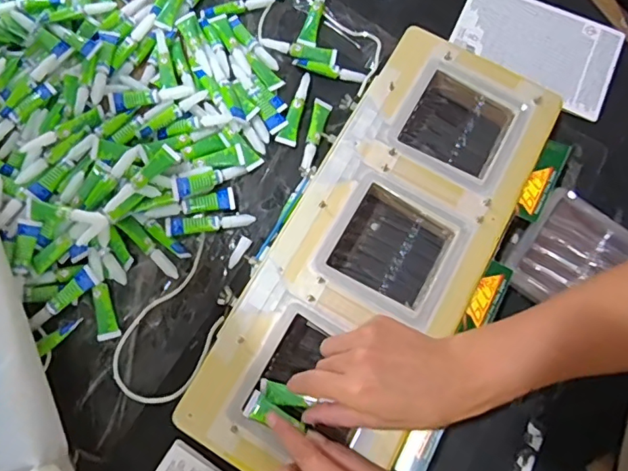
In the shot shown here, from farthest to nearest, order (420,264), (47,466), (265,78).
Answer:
(265,78) → (420,264) → (47,466)

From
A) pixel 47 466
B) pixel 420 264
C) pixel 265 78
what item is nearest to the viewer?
pixel 47 466

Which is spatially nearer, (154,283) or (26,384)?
(26,384)

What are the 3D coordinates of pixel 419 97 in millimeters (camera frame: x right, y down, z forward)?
(101, -134, 494)

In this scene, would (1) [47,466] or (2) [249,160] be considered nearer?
(1) [47,466]

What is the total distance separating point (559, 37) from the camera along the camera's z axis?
0.549m

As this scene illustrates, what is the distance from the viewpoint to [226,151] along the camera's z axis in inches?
19.57

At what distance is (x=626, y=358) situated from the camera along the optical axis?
1.246 ft

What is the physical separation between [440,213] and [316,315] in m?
0.143

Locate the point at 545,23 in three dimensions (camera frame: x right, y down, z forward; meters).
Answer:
(0.251, -0.230, 0.551)

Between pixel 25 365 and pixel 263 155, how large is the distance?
270 millimetres

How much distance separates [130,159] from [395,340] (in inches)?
11.16

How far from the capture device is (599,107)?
0.533 m

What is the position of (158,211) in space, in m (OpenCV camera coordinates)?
(-0.145, -0.024, 0.482)

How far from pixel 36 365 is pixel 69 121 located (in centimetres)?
21.8

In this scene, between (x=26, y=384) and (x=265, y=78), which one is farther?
(x=265, y=78)

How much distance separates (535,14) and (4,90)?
0.560 m

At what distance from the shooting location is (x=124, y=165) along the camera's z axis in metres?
0.471

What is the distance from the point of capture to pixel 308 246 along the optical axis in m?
0.460

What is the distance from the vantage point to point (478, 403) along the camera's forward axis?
0.380 meters

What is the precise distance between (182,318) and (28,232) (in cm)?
15.9

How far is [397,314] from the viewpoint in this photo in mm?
449

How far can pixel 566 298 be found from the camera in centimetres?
39.1
